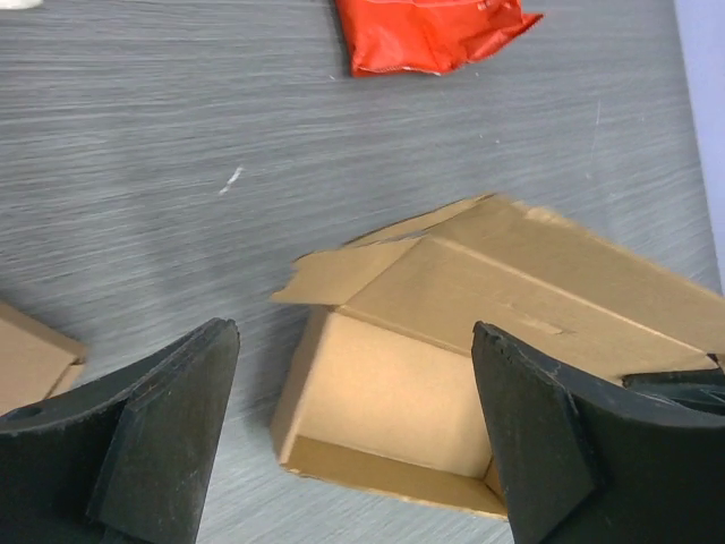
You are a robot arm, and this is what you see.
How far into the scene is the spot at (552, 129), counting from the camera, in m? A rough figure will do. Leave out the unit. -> 0.47
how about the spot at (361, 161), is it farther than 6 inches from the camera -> Yes
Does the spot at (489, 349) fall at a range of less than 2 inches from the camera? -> No
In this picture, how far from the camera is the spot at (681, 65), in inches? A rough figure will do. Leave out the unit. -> 25
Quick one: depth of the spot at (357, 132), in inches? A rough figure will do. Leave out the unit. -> 13
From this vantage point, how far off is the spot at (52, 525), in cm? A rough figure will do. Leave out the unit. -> 6
